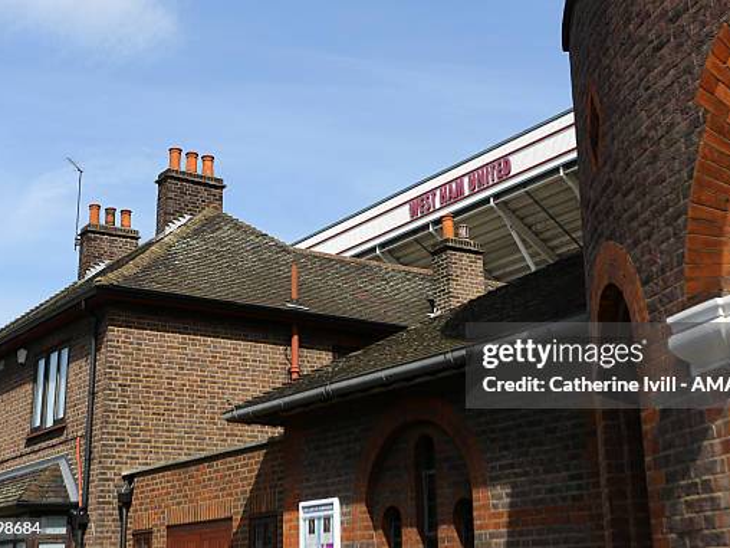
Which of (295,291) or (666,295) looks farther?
(295,291)

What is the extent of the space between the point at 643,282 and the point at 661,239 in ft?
1.22

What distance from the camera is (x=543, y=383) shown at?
9466 millimetres

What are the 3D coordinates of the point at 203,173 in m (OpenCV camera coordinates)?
(-3.43, -2.14, 21.50)

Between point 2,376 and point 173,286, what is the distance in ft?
16.9

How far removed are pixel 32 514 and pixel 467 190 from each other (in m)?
18.1

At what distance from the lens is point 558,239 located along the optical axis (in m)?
30.9

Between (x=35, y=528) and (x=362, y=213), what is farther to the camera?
(x=362, y=213)

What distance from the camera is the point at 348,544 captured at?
38.2ft

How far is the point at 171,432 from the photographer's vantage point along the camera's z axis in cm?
1682

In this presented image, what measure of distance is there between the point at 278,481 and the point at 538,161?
671 inches

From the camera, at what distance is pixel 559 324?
868 cm

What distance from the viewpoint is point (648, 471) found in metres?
6.19

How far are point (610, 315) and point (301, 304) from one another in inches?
455

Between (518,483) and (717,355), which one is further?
(518,483)

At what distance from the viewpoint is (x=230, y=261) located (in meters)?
19.4

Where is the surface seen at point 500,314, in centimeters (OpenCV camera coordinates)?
(155, 46, 1151)

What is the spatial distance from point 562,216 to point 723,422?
25.0m

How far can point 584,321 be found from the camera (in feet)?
27.6

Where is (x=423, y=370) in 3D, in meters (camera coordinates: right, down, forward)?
(0.59, 0.97, 10.20)

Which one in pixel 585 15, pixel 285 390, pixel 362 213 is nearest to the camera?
pixel 585 15

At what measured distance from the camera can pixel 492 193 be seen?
97.5ft

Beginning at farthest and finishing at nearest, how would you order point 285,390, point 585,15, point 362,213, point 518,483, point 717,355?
1. point 362,213
2. point 285,390
3. point 518,483
4. point 585,15
5. point 717,355
